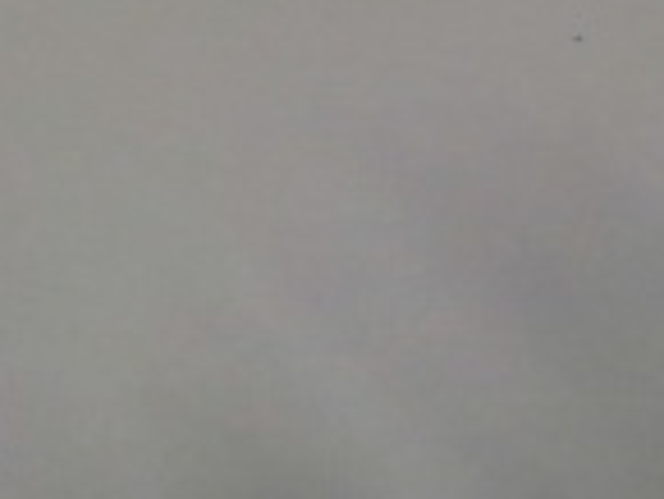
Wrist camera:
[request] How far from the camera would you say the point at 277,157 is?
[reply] Around 19.7 cm.
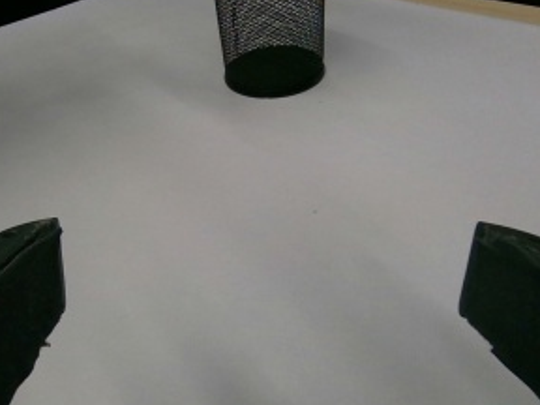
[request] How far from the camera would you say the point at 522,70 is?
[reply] Around 31.1 cm.
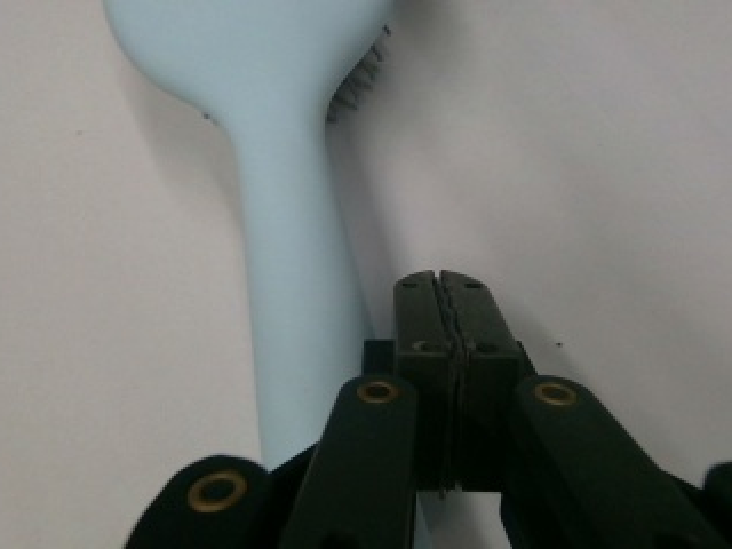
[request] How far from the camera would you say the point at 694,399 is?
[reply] Around 11.0 cm.
